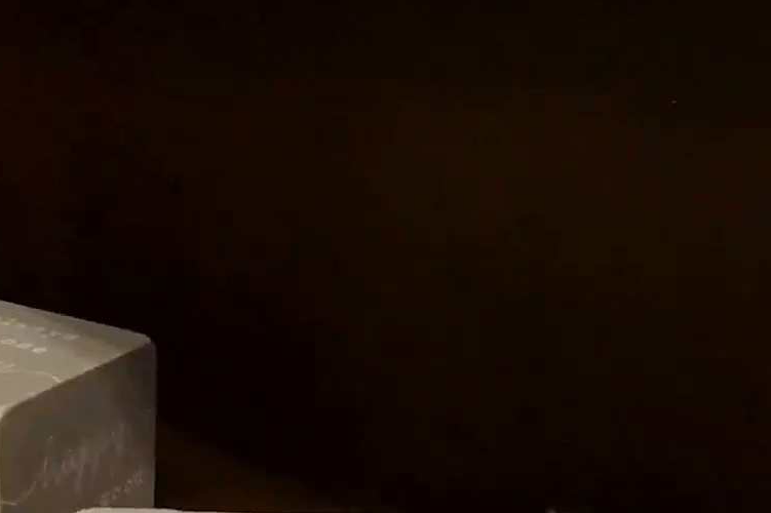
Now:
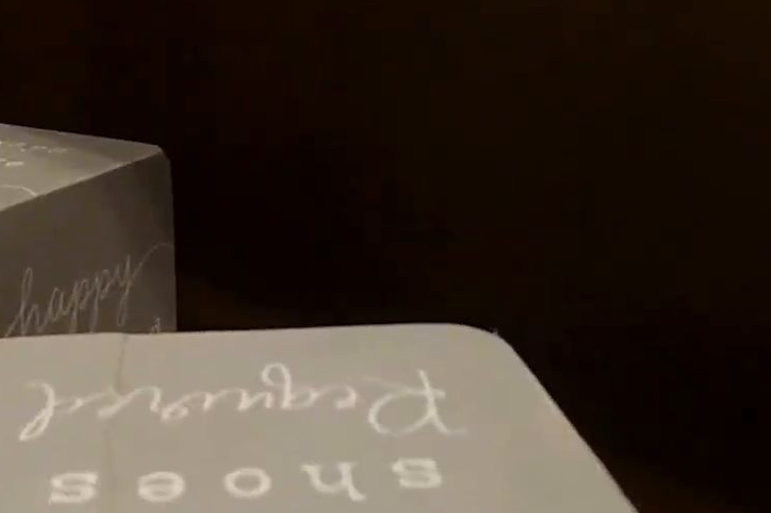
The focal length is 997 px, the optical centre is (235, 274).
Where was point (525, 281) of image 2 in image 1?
[435, 438]
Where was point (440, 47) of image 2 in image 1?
[372, 246]
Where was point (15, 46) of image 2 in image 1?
[11, 199]
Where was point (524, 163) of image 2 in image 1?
[435, 344]
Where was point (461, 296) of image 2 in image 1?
[385, 446]
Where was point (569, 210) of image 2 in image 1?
[469, 384]
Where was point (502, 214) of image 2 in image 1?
[418, 383]
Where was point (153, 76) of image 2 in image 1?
[134, 240]
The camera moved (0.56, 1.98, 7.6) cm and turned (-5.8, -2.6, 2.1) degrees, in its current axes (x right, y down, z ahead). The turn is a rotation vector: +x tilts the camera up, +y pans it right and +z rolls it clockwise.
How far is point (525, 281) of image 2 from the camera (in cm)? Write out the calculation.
In image 1: (435, 438)
Lens distortion: small
Without the rotation = (435, 438) rotated by (5.8, 2.6, -2.1) degrees = (484, 329)
Parallax in y = 329 - 281 = 48 px
Pixels from centre = 329 - 274 = 55 px
Depth = (focal length · move down - pixels from centre · move ahead) / parallax = (997 · 1.98 - 55 · 7.6) / 48 = (1974.06 - 418) / 48 = 1556.06 / 48 = 32.4 cm
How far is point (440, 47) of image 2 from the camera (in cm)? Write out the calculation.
In image 1: (372, 246)
Lens distortion: small
Without the rotation = (372, 246) rotated by (5.8, 2.6, -2.1) degrees = (417, 138)
Parallax in y = 138 - 47 = 91 px
Pixels from centre = 138 - 274 = -136 px
Depth = (focal length · move down - pixels from centre · move ahead) / parallax = (997 · 1.98 - (-136) · 7.6) / 91 = (1974.06 - (-1033.6)) / 91 = 3007.66 / 91 = 33.1 cm
